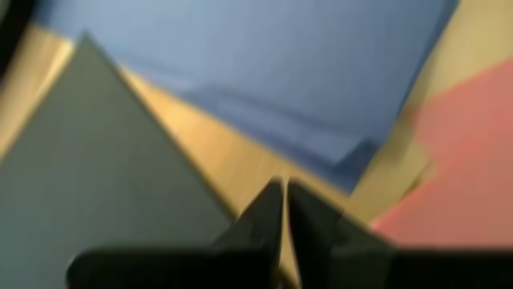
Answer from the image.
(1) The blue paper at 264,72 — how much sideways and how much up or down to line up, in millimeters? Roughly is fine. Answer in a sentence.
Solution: The lateral and vertical move bringing the gripper in line with the blue paper at 264,72 is 7 mm left and 45 mm up.
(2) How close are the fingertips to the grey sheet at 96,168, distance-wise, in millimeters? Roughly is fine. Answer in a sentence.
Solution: The grey sheet at 96,168 lies roughly 150 mm from the fingertips.
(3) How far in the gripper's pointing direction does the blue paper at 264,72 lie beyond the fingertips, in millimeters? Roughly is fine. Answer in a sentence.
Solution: The remaining forward travel before the fingers are even with the blue paper at 264,72 is 54 mm.
